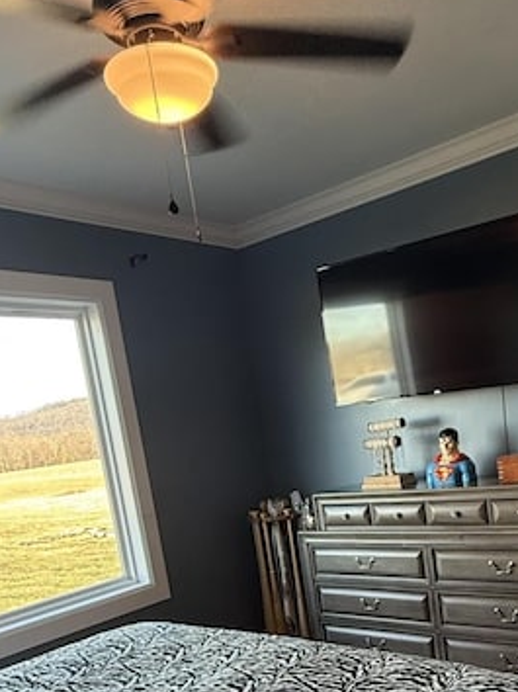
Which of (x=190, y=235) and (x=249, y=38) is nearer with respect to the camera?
(x=249, y=38)

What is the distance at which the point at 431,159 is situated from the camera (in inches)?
137

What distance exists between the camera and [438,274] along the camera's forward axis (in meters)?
3.20

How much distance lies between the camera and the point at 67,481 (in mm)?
3482

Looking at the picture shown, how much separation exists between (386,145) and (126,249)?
1.39 metres

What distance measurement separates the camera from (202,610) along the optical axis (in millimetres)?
3654

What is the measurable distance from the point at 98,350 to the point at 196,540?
1.10 metres

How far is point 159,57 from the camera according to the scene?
1784mm

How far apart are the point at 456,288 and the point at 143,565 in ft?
6.77

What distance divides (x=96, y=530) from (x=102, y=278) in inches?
49.0

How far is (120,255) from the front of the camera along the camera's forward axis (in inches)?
151

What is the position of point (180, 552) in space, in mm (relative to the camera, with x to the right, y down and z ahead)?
(-420, 1124, 3655)

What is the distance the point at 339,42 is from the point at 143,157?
1.47m

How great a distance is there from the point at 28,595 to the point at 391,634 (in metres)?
1.72

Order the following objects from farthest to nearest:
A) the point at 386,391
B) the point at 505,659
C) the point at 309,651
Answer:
the point at 386,391
the point at 505,659
the point at 309,651

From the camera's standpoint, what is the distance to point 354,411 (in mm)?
3842

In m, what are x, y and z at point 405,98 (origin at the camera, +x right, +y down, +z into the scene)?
(0.59, -0.90, 2.94)

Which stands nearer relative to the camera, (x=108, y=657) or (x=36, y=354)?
(x=108, y=657)

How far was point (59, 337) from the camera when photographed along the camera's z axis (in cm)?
364

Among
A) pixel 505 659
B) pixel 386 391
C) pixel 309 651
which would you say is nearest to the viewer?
pixel 309 651

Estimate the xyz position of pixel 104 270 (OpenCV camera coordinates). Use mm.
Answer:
(-730, -306, 3746)

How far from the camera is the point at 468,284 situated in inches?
122
